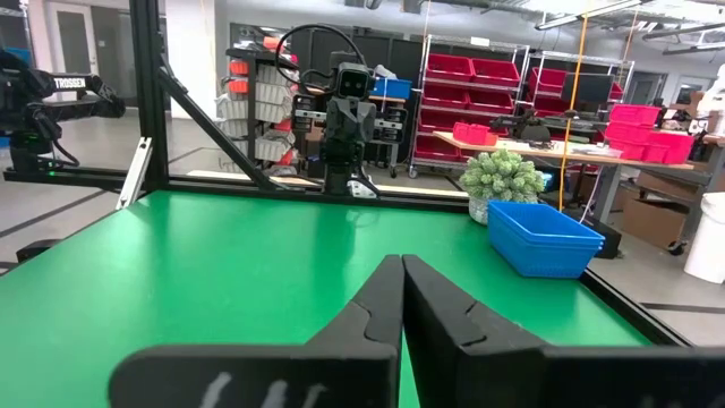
(1) please estimate depth for the spot at pixel column 424, row 324
Report lengths in m.
Solution: The distance between the camera and the spot at pixel column 424, row 324 comes out to 0.078 m.
(2) please estimate depth for the spot at pixel column 446, row 205
Report lengths in m.
Solution: In this image, the depth of the spot at pixel column 446, row 205 is roughly 0.786 m.
(3) Depth to the spot at pixel column 408, row 88, please. Report lengths in m.
Solution: Looking through the camera, the spot at pixel column 408, row 88 is about 4.322 m away.
(4) What depth would a depth sensor at the camera report for the spot at pixel column 509, row 210 in m?
Solution: Along the camera's viewing axis, the spot at pixel column 509, row 210 is 0.626 m out.
(5) Say whether the spot at pixel column 449, row 48 is located less than 8 m from the camera that shot this. Answer yes or no.
Solution: yes
(6) farther from camera: the spot at pixel column 334, row 150 than the spot at pixel column 649, row 180? Answer yes or no.
Solution: no
(7) How much is the distance from the spot at pixel column 408, row 88 to the spot at pixel column 449, row 48 in m?
Solution: In the real scene, the spot at pixel column 408, row 88 and the spot at pixel column 449, row 48 are separated by 0.807 m, point to point.
(8) Now find how far the spot at pixel column 446, row 205 is from the spot at pixel column 509, row 210. Report lengths in m.
Solution: The estimated distance from the spot at pixel column 446, row 205 to the spot at pixel column 509, row 210 is 0.174 m.
